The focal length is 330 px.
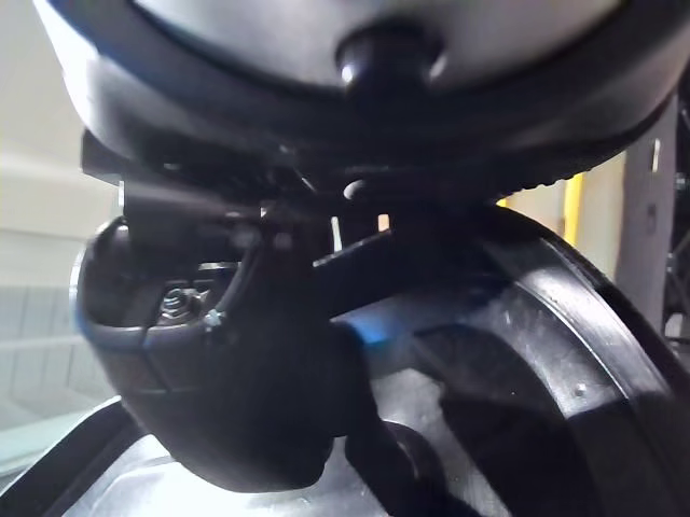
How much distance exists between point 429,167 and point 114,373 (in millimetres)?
82

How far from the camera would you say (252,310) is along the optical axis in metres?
0.07

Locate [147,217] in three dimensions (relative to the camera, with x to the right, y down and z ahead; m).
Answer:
(-0.045, -0.010, 0.072)

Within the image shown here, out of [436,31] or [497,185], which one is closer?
[436,31]

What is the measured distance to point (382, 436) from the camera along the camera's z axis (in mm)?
107

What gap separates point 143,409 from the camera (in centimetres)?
7.5

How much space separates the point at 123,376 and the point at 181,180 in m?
0.04

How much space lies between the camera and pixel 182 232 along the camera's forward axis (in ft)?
0.25

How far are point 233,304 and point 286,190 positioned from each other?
0.03m

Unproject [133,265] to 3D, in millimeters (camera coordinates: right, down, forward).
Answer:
(-55, 1, 82)

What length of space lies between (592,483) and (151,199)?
0.369 feet

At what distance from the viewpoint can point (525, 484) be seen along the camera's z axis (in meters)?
0.09

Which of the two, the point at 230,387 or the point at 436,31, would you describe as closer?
the point at 436,31

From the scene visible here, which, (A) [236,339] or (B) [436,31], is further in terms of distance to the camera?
(A) [236,339]

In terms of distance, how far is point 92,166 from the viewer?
0.254ft

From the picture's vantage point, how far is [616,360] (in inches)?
2.80

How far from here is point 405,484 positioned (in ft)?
0.34

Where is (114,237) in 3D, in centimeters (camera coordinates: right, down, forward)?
(-6.1, -0.7, 8.5)

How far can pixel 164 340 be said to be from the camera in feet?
0.23

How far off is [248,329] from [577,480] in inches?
3.17

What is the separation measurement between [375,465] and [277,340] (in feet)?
0.19
